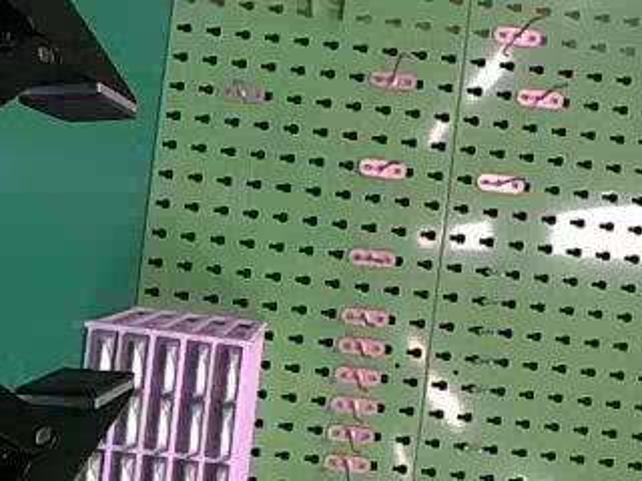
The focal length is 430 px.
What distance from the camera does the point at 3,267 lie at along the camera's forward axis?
0.418 m

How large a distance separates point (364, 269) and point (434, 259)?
0.389 feet

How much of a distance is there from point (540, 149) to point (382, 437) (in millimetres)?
554

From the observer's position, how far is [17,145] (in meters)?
0.422

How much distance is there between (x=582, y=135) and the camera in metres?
0.738

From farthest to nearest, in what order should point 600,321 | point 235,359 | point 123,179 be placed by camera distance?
point 600,321 → point 123,179 → point 235,359

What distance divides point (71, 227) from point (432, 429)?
2.047ft

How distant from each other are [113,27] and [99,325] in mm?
394

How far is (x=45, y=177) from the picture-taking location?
1.527 feet

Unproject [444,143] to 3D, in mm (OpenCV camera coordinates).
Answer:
(209, -164, 728)

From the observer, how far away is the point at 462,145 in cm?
72.0

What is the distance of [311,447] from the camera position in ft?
2.374

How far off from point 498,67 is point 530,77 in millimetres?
55

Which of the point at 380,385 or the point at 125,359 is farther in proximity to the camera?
the point at 380,385

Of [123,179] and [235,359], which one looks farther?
[123,179]

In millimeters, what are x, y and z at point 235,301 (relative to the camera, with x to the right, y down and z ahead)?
(-144, 103, 734)

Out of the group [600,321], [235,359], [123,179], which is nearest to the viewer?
[235,359]

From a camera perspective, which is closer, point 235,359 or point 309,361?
point 235,359

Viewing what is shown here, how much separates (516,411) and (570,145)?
1.504ft

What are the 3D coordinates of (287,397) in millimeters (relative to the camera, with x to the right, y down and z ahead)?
(-56, 268, 735)

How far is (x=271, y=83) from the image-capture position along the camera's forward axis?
2.385ft

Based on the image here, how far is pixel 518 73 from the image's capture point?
2.360 ft

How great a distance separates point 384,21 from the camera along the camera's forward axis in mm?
723
